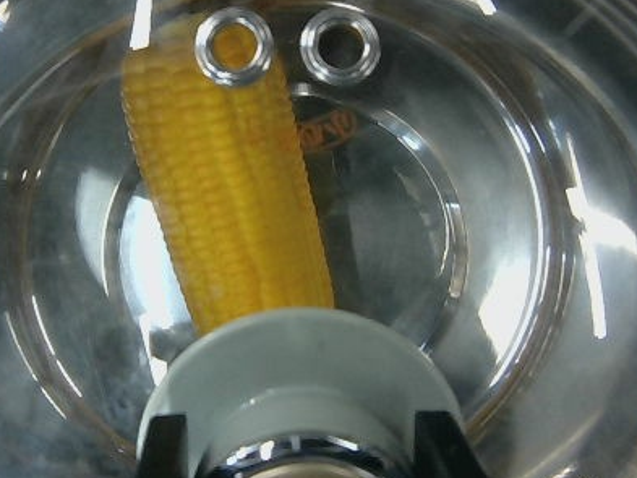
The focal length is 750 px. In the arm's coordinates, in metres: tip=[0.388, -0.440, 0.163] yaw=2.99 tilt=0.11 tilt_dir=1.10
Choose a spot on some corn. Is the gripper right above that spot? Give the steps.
Corn: at (216, 148)
Where the gripper would land: (300, 453)
Gap right in the image ≈ -0.022 m
Gap up in the image ≈ 0.055 m
Image right, in the arm's axes = (cos(yaw), sin(yaw)) = (cos(2.99), sin(2.99)) = (-0.989, 0.151)
Image up, in the arm's axes = (-sin(yaw), cos(yaw)) = (-0.151, -0.989)
Move = gap right × image right + gap up × image up = -0.022 × (-0.989, 0.151) + 0.055 × (-0.151, -0.989) = (0.013, -0.058) m
Target = tip + move = (0.388, -0.440) + (0.013, -0.058) = (0.401, -0.498) m
Distance to move = √(0.013² + (-0.058)²) = 0.059 m
Lined up (within 0.02 m)? 0.059 ≥ 0.02, so no
